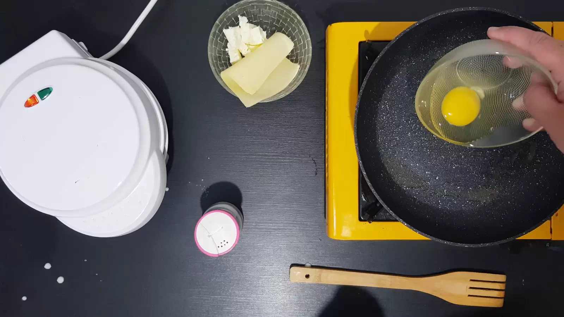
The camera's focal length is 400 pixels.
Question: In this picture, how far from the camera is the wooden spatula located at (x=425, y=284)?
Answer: 20.6 inches

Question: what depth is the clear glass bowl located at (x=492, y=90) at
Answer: 16.7 inches

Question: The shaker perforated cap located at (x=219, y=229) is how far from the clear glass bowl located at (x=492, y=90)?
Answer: 13.9 inches

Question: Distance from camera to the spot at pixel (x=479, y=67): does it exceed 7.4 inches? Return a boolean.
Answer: True

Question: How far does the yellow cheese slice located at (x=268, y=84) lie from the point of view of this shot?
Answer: 20.1 inches

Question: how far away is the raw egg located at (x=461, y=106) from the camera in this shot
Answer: 16.3 inches

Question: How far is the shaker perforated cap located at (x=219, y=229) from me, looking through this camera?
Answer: 19.7 inches

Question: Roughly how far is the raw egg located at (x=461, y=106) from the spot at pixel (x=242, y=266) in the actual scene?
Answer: 13.4 inches

